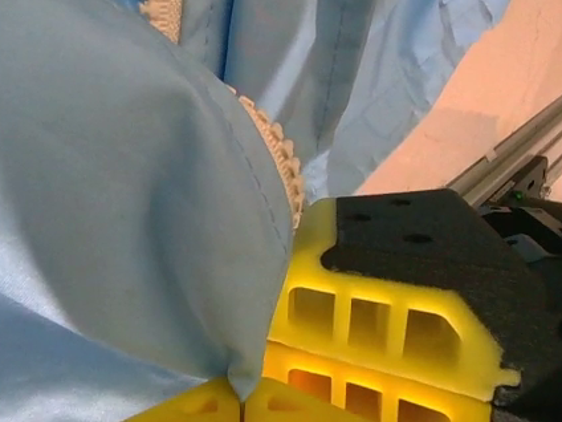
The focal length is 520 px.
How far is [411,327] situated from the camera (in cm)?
9.9

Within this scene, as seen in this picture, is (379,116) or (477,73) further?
(477,73)

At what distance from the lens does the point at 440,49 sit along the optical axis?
11.75 inches

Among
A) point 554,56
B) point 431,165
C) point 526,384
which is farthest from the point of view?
point 554,56

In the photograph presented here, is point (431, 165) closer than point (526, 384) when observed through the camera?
No

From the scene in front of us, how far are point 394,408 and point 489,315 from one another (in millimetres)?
27

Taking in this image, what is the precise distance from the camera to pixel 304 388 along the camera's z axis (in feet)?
0.36

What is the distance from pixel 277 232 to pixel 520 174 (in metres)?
0.46

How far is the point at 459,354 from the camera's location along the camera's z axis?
0.308 feet

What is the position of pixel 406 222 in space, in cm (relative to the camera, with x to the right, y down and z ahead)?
(2.6, 0.2, 11.4)

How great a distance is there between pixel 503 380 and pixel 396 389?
0.062 ft

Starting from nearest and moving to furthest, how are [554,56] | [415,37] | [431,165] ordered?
1. [415,37]
2. [431,165]
3. [554,56]

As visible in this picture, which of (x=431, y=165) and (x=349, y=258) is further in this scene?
(x=431, y=165)

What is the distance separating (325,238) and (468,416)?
41 mm

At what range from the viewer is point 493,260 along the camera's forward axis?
91mm

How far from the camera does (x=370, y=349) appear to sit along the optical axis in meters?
0.10

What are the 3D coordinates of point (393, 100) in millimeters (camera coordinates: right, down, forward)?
(60, -60, 288)

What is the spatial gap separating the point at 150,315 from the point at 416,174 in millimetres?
271

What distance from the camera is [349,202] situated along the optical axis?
0.13m

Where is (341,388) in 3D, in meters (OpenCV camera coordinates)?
(0.012, 0.035, 0.106)

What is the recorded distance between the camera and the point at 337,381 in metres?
0.11

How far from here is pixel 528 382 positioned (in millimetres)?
90
